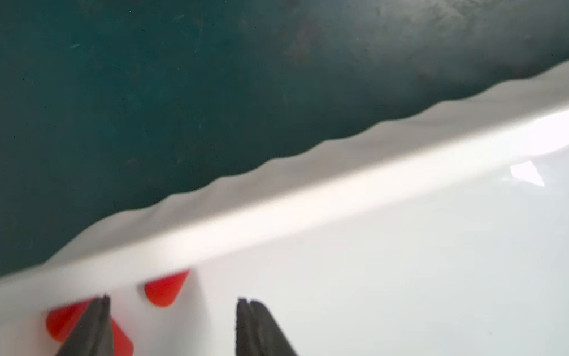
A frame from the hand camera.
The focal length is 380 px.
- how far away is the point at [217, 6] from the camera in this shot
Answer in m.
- 0.108 m
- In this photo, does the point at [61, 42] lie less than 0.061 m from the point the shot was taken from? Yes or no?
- no
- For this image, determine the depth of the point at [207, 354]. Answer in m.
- 0.132 m
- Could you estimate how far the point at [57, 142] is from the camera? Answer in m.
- 0.110 m
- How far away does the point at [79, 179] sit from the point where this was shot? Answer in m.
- 0.114 m
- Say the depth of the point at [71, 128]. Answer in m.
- 0.110 m
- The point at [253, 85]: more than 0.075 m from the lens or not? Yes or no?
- yes
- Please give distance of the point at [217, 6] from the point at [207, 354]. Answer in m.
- 0.104 m
